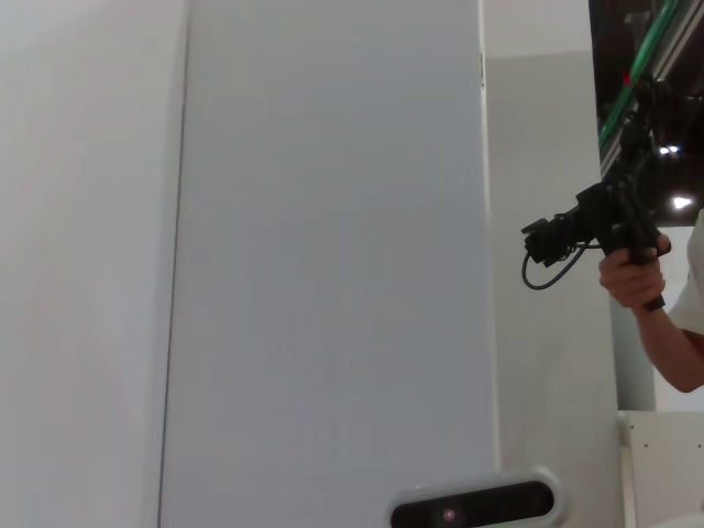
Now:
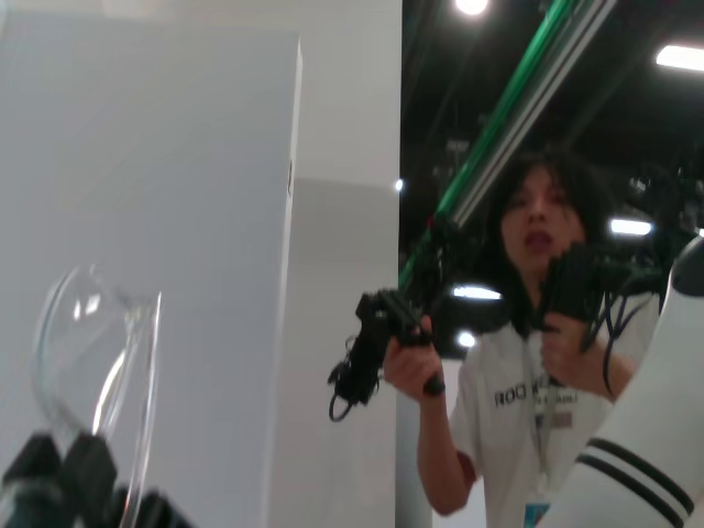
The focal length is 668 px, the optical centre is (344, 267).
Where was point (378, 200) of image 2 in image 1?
[571, 66]
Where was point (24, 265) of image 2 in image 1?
[251, 196]
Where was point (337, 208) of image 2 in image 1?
[523, 84]
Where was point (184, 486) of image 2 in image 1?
[418, 381]
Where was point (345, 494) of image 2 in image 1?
[561, 374]
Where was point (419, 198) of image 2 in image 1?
[612, 51]
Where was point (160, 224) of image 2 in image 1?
[361, 141]
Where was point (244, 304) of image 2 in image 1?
[451, 207]
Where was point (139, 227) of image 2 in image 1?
[342, 146]
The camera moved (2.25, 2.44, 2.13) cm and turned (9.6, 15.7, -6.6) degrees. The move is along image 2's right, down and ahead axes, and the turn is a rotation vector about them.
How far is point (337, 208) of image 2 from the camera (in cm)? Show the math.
Match in image 1: (523, 84)
Lens distortion: small
Corrected for the turn = (523, 84) rotated by (-9.6, -15.7, 6.6) degrees = (346, 215)
Disparity in x = 346 - 337 = 9 px, too small to triangulate
Estimated depth ≈ 212.3 cm
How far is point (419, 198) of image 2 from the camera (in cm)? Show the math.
Match in image 1: (612, 51)
Lens distortion: small
Corrected for the turn = (612, 51) rotated by (-9.6, -15.7, 6.6) degrees = (425, 199)
Disparity in x = 425 - 419 = 6 px, too small to triangulate
Estimated depth ≈ 617.5 cm
